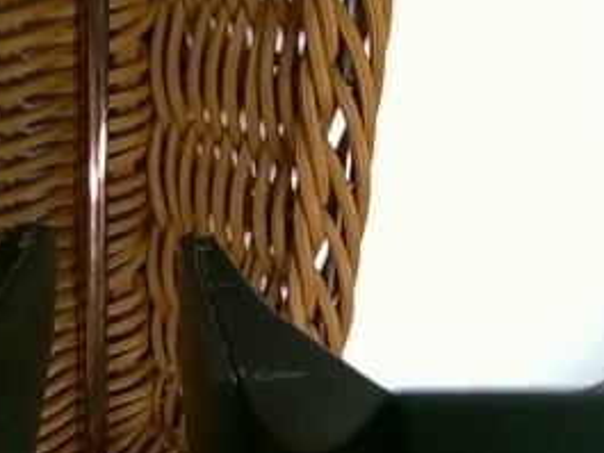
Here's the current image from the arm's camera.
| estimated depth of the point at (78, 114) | 0.196 meters. |
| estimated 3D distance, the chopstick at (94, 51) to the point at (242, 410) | 0.128 meters. |
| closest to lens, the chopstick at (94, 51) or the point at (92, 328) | The chopstick at (94, 51). |
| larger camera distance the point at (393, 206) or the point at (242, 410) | The point at (393, 206). |
